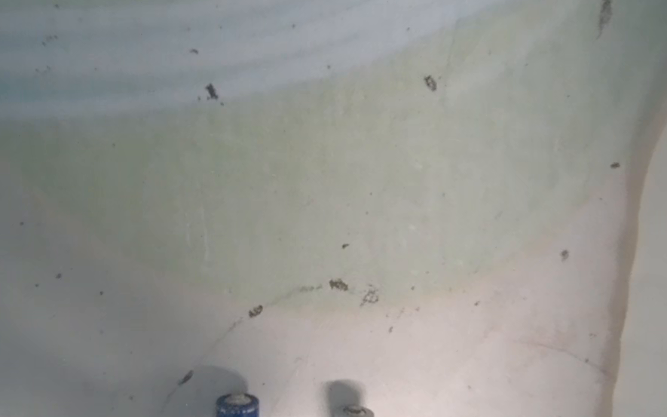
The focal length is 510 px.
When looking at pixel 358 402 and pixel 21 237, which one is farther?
pixel 358 402

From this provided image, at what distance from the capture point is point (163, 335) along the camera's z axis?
112 millimetres

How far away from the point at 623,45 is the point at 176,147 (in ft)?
0.361

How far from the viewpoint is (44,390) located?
106 millimetres

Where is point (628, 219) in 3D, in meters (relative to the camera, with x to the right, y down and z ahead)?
(0.078, 0.004, 0.143)

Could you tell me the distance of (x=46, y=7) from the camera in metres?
0.106

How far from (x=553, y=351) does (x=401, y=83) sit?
78 mm

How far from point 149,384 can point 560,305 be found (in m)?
0.109

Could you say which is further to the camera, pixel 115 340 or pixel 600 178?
pixel 600 178

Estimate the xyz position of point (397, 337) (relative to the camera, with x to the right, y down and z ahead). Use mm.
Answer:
(16, 32, 127)

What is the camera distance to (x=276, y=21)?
0.118m

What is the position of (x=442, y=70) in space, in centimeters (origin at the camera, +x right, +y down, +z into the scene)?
(2.4, -2.8, 12.8)

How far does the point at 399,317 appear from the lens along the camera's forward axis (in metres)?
0.127

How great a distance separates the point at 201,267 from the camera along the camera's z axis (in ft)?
0.375

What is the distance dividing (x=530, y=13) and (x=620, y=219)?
0.179 ft

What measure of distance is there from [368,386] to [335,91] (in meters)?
0.067

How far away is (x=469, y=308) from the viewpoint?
5.20 inches

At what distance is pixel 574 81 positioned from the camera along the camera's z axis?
136 millimetres

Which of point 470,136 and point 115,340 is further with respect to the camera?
point 470,136

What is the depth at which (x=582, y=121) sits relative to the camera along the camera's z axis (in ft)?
0.452

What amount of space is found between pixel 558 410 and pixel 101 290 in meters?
0.126
